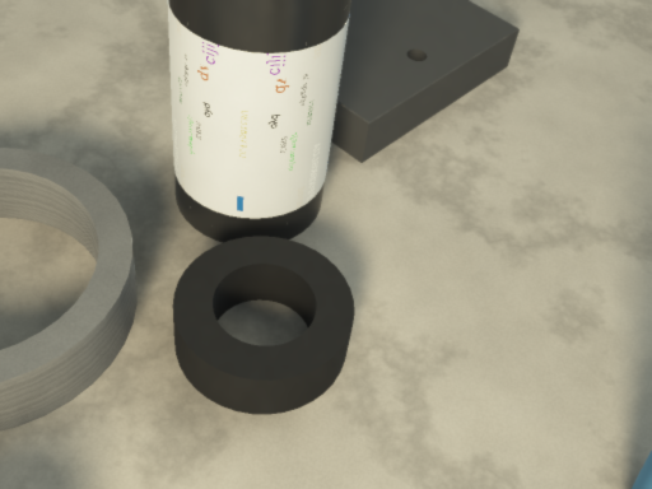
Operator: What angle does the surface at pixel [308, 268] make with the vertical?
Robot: 90 degrees
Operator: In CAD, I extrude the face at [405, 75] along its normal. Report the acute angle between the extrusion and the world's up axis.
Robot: 0 degrees
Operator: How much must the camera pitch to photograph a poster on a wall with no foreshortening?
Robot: 48 degrees
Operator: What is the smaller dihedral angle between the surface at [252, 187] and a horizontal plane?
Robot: 90 degrees
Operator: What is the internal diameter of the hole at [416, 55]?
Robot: 0.9 centimetres
